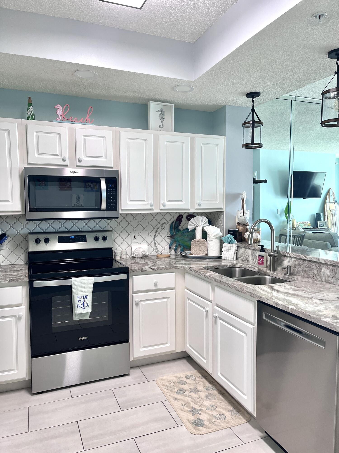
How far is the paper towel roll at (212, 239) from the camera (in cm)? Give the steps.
Opposite edges: (211, 225), (216, 256)
Actual size ≈ 32.5 cm
Apparent size = sqrt((216 - 211)^2 + (256 - 225)^2) = 31 px
Focal length ≈ 340 px
Distance = focal length * actual size / apparent size = 340 * 32.5 / 31 = 356.5 cm
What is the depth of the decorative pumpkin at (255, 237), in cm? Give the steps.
Opposite edges: (244, 238), (260, 238)
Actual size ≈ 15.8 cm
Apparent size = 260 - 244 = 16 px
Distance = focal length * actual size / apparent size = 340 * 15.8 / 16 = 335.8 cm
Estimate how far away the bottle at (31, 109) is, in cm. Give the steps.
Opposite edges: (29, 96), (30, 120)
Actual size ≈ 20.1 cm
Apparent size = sqrt((30 - 29)^2 + (120 - 96)^2) = 24 px
Distance = focal length * actual size / apparent size = 340 * 20.1 / 24 = 284.8 cm
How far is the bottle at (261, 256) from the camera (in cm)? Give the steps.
Opposite edges: (262, 245), (261, 266)
Actual size ≈ 18.5 cm
Apparent size = sqrt((262 - 261)^2 + (266 - 245)^2) = 21 px
Distance = focal length * actual size / apparent size = 340 * 18.5 / 21 = 299.5 cm
